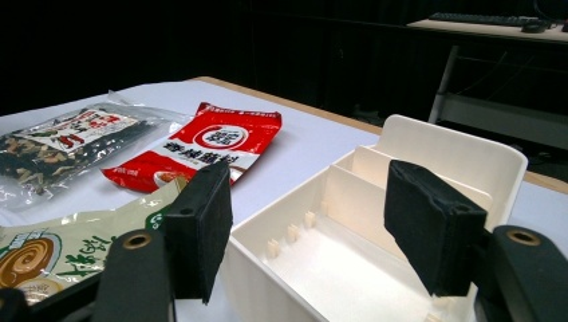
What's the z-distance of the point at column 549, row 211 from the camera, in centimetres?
Around 32.0 centimetres
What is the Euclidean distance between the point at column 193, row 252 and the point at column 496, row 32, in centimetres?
Around 120.0 centimetres
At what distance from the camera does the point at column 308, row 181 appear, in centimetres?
Around 26.5 centimetres
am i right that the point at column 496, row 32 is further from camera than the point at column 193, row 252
Yes
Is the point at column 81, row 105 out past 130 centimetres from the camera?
No
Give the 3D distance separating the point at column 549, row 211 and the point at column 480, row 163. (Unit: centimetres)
Around 14.4 centimetres
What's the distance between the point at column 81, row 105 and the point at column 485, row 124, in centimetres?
Around 174.4 centimetres
